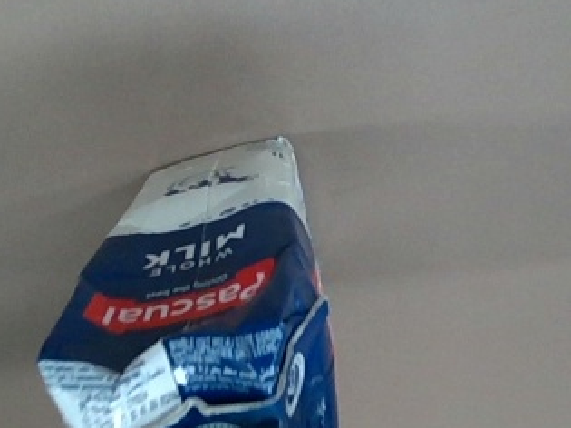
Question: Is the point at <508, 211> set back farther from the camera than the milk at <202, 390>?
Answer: yes

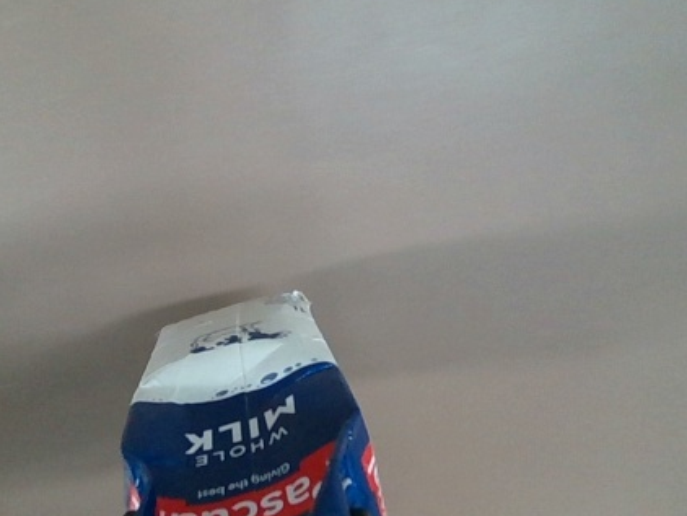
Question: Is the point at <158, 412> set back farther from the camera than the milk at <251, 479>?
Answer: yes

